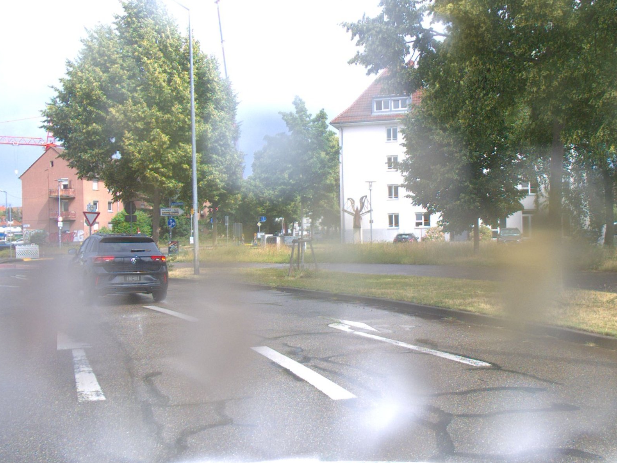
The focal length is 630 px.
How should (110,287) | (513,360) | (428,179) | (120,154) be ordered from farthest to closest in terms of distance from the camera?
1. (120,154)
2. (428,179)
3. (110,287)
4. (513,360)

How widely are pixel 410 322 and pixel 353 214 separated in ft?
161

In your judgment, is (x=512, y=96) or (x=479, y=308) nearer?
(x=479, y=308)

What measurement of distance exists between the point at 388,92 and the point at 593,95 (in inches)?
201

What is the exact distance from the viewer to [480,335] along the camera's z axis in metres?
9.23

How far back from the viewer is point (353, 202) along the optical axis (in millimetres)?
59826

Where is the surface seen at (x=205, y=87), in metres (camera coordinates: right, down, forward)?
(-4.44, -5.93, 27.46)

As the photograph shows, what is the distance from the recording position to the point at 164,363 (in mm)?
7604

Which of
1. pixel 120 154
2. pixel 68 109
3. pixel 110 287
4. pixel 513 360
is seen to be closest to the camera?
pixel 513 360

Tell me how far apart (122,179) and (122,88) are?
20.4 ft

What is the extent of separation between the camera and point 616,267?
18.6 metres

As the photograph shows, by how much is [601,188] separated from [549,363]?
74.1ft

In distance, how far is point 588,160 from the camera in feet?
81.0

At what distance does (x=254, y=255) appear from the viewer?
3422cm

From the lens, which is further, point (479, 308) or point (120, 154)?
point (120, 154)

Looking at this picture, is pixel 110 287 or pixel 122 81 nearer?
pixel 110 287

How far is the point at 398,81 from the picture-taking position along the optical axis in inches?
541

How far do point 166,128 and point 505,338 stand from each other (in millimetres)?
19252

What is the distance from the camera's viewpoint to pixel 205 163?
28.7 m

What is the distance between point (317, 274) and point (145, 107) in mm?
9643

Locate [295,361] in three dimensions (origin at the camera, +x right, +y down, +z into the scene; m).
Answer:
(-0.16, 1.49, 7.62)

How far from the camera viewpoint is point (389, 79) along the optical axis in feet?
45.4

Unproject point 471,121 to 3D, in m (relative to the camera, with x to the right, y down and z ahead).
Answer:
(3.58, -2.30, 13.67)
